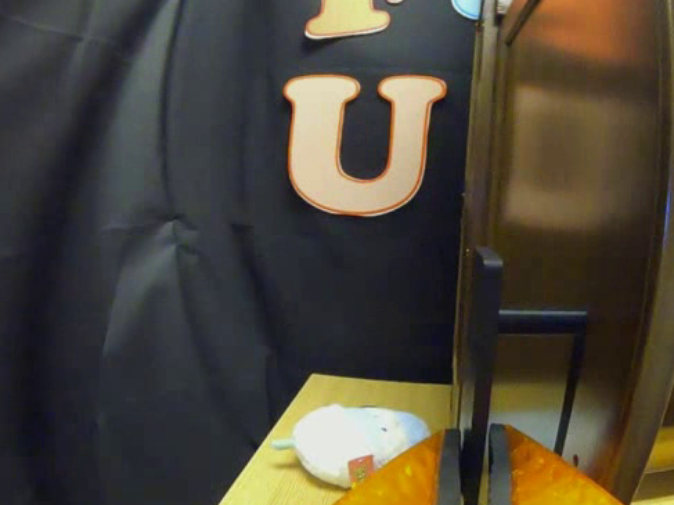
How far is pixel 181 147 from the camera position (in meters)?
0.920

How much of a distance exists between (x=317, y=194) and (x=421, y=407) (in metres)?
0.530

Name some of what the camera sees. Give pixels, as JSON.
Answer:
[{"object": "small white plush toy", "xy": [345, 439]}]

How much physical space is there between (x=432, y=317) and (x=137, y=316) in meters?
0.643

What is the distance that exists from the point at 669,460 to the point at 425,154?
742 millimetres

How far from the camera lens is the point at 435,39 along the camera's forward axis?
802mm

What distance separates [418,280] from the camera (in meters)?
0.930

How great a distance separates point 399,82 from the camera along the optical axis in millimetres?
835

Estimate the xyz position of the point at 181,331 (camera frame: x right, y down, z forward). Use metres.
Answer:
(-0.362, 0.199, 0.957)

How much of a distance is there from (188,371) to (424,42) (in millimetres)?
963

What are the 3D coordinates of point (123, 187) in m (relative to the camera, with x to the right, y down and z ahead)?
(-0.453, -0.139, 0.840)

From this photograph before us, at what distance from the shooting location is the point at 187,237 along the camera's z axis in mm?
962

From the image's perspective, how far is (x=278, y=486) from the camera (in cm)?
52.1

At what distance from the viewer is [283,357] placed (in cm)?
106.1

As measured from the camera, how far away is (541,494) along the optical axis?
0.089m
